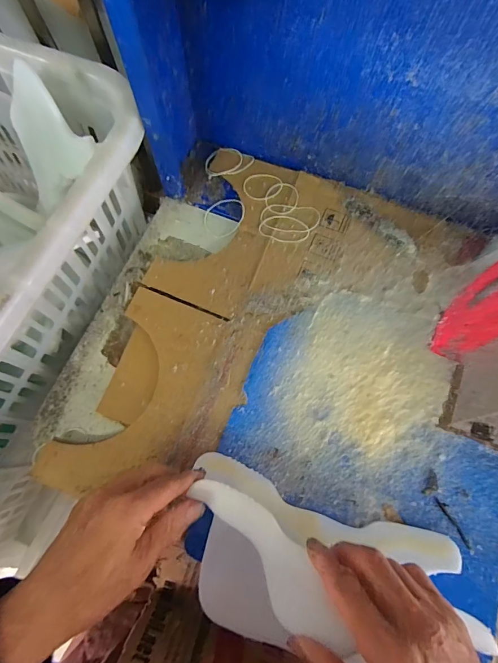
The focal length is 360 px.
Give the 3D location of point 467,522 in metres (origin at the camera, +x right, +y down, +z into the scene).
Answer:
(0.220, 0.193, 0.361)

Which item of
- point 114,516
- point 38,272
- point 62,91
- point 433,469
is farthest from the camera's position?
point 62,91

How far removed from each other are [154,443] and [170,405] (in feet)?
0.146

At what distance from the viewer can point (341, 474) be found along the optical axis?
38.0 cm

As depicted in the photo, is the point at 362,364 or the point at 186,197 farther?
the point at 186,197

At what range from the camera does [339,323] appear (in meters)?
0.436

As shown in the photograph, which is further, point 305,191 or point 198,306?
point 305,191

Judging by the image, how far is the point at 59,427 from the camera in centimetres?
41.2

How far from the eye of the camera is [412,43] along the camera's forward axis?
32.7 cm

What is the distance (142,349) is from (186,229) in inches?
7.10

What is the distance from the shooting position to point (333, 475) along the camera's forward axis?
38.0 centimetres

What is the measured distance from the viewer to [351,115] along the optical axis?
0.410 metres

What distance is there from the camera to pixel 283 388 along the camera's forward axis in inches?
16.13

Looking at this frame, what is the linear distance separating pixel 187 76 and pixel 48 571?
0.530 meters

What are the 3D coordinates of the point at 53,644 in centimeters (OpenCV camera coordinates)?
(-12.4, 19.9, 22.8)

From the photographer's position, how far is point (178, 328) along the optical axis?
44.0cm

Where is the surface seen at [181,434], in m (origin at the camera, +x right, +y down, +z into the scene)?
(-0.075, 0.114, 0.396)

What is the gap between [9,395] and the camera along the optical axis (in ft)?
1.368

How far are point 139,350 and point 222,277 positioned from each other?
0.137 meters

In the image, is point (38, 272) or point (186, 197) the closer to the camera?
point (38, 272)

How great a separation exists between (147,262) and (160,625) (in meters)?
0.411

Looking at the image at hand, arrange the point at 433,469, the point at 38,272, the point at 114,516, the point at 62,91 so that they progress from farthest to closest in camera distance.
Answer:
1. the point at 62,91
2. the point at 433,469
3. the point at 38,272
4. the point at 114,516

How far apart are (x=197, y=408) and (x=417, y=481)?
247mm
